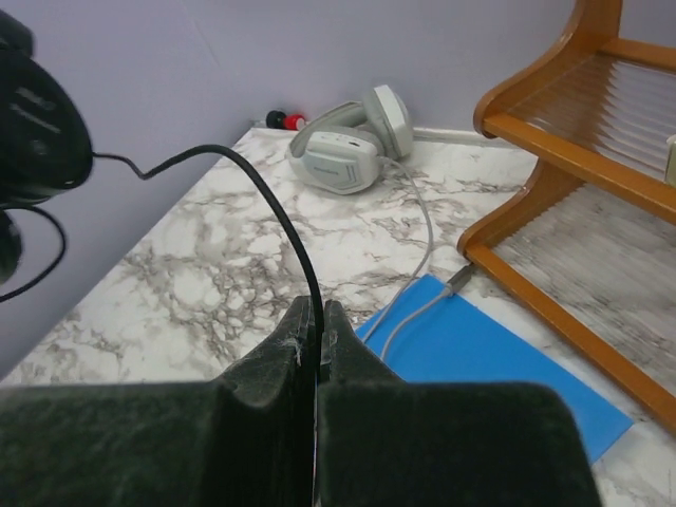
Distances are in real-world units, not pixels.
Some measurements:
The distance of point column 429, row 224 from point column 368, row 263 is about 9.0 centimeters.
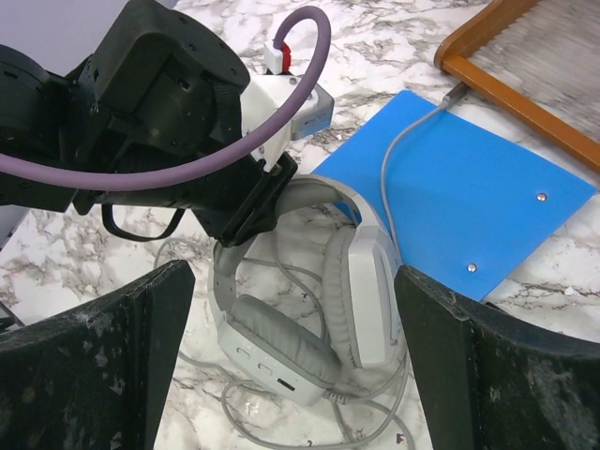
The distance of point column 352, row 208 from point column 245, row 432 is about 23.7 centimeters.
